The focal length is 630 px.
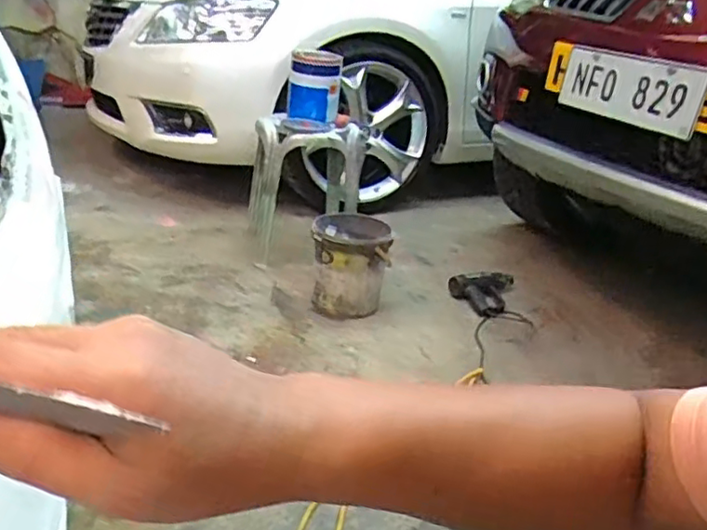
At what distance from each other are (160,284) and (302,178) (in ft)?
2.92

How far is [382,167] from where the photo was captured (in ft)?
9.37

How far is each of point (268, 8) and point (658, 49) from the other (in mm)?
1410

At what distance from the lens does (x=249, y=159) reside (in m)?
2.48

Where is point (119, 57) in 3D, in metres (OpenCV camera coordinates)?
(-0.901, -0.800, 2.433)

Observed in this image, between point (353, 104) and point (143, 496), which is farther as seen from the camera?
point (353, 104)

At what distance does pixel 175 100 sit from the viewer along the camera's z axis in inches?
96.21

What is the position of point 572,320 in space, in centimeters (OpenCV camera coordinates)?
(64.8, 16.4, 188.2)

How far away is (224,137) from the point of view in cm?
241.1

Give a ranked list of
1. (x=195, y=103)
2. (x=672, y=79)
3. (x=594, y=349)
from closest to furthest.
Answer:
(x=672, y=79) → (x=594, y=349) → (x=195, y=103)

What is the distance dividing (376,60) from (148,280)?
1.26 metres

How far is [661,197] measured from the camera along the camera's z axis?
1498 mm

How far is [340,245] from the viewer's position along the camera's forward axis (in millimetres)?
1749

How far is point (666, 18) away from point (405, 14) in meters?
1.17

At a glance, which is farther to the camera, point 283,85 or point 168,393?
point 283,85

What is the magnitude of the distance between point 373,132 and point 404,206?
353 millimetres

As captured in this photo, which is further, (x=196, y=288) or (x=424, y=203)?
(x=424, y=203)

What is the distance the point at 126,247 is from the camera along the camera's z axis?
2190 millimetres

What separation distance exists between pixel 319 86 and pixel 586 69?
2.998ft

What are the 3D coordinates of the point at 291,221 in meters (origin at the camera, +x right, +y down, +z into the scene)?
(-0.286, -0.199, 2.920)

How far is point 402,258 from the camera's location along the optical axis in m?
2.38

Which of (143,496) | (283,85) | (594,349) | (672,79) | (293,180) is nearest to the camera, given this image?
(143,496)

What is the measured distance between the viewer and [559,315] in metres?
1.90
